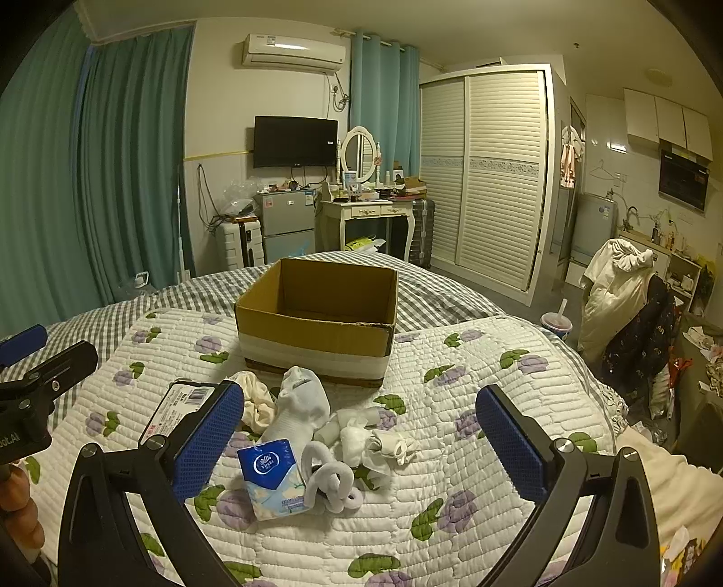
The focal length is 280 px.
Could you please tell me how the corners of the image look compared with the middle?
The corners are dark, while the middle is brighter.

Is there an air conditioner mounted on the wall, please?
Yes, there is.

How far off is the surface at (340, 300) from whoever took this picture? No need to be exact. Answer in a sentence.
Seen from the camera, the surface at (340, 300) lies at a depth of 0.53 metres.

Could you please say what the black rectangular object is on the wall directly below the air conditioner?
It is a flat-screen television.

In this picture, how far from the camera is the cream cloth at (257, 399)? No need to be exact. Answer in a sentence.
The z-distance from the camera to the cream cloth at (257, 399) is 0.31 metres.

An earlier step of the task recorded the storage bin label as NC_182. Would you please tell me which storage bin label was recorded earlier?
The recorded storage bin label was NC_182.

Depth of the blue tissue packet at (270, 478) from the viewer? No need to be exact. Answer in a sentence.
Looking through the camera, the blue tissue packet at (270, 478) is about 0.20 metres away.

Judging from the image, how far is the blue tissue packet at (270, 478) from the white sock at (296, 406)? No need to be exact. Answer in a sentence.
The real-world distance between the blue tissue packet at (270, 478) and the white sock at (296, 406) is approximately 0.08 metres.

